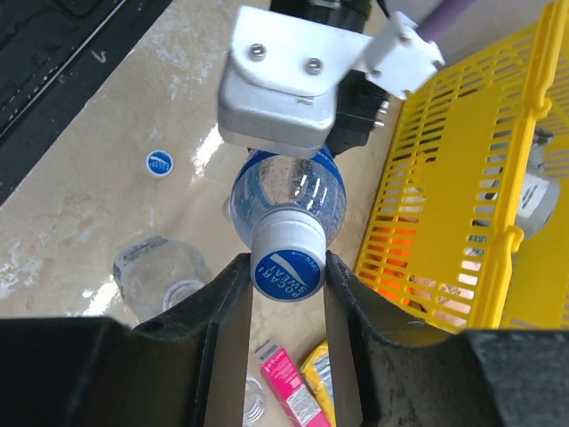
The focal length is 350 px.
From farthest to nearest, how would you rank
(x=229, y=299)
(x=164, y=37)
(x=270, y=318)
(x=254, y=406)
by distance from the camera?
(x=270, y=318), (x=164, y=37), (x=254, y=406), (x=229, y=299)

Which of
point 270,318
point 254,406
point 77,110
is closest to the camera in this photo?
point 254,406

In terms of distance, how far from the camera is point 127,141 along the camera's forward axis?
378mm

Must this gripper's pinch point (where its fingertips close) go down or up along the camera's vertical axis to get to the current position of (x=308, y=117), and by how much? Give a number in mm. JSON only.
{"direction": "up", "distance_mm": 53}

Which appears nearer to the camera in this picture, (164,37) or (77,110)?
(77,110)

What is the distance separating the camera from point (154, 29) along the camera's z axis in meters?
0.389

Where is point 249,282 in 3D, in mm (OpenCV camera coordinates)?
(-16, 23, 129)

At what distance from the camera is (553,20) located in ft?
1.255

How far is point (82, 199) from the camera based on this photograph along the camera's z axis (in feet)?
1.172

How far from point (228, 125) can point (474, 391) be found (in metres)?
0.114

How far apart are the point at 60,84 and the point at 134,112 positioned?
72 millimetres

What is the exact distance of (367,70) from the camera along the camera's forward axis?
115 mm

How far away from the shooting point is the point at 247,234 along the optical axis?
16.4cm

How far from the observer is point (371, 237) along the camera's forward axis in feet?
1.774

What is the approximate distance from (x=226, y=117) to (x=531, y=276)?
0.631 m

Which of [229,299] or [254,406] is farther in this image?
[254,406]

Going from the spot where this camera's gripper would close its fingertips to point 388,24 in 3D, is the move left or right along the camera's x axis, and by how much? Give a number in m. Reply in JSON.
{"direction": "right", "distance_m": 0.032}

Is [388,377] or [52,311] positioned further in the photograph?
[52,311]

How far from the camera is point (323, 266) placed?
0.132 meters

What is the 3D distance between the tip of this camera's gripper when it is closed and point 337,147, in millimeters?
79

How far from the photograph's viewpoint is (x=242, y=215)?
0.166 m

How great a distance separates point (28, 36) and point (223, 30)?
0.203 m

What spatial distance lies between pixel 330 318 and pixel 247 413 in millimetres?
155

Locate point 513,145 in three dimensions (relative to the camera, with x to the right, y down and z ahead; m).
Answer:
(0.236, -0.078, 0.369)

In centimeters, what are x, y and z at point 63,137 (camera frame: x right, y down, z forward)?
(-22.9, -8.2, 34.8)

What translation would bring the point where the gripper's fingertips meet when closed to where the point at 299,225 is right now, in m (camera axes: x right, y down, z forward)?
(0.004, -0.015, -0.015)

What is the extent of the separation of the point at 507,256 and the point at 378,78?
0.950 feet
